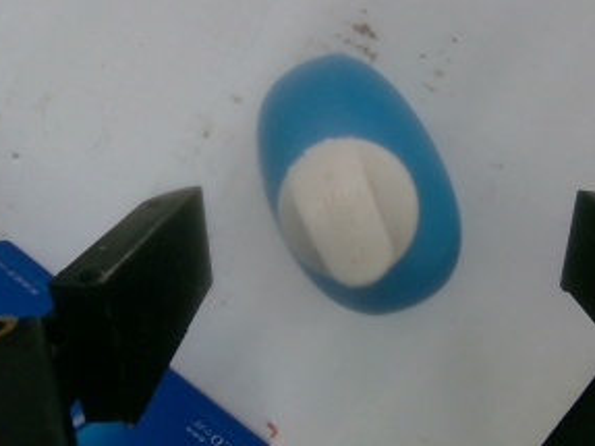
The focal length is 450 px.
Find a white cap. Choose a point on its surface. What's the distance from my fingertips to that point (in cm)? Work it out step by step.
Where the fingertips would meet: pixel (380, 227), depth ~ 11.4 cm
White cap: pixel (349, 198), depth ~ 9.6 cm
Ahead = object depth - fingertip depth = 9.6 - 11.4 = -1.8 cm
Right of the fingertips ~ -0.8 cm
Down from the fingertips ~ -0.7 cm
Distance = sqrt(ahead**2 + right**2 + down**2) = sqrt((-1.8)**2 + (-0.8)**2 + (-0.7)**2) = 2.1 cm
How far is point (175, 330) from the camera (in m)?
0.09
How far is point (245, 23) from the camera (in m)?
0.30
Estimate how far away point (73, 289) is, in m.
0.07
